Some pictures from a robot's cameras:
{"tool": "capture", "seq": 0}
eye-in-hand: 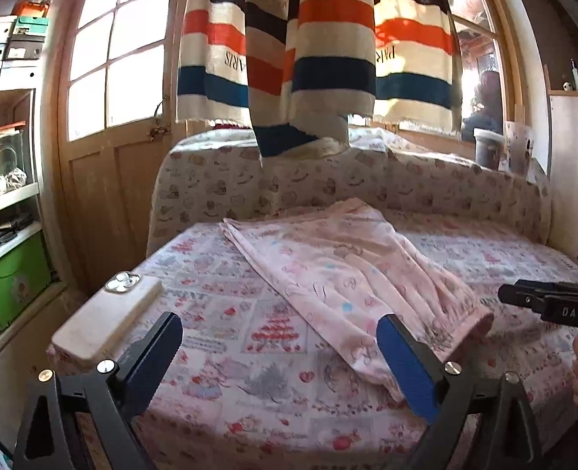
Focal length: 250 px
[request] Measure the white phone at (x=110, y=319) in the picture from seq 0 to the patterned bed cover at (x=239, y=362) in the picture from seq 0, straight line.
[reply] 13.4 cm
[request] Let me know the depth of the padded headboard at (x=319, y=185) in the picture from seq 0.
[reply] 52.9 cm
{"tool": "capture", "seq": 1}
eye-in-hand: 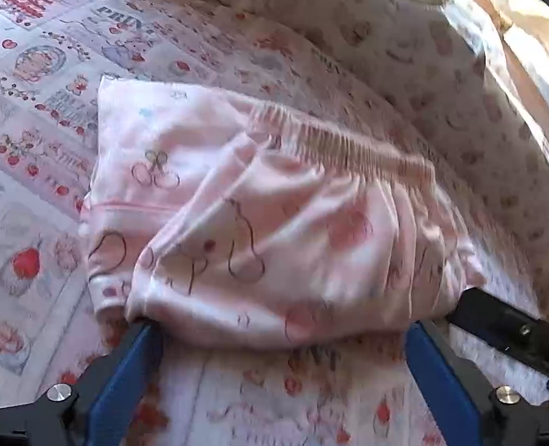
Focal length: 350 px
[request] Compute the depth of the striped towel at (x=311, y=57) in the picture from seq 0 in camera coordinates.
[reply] 32.8 cm
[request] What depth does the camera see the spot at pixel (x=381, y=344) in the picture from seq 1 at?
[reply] 17.1 cm
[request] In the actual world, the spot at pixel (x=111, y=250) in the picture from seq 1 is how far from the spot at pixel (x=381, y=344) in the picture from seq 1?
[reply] 14.0 cm
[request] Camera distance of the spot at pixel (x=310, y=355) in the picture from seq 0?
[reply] 17.0 cm
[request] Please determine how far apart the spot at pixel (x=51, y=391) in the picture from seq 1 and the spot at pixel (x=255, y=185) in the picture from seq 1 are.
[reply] 9.7 cm
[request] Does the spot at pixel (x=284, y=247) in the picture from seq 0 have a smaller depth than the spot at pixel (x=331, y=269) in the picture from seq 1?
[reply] No
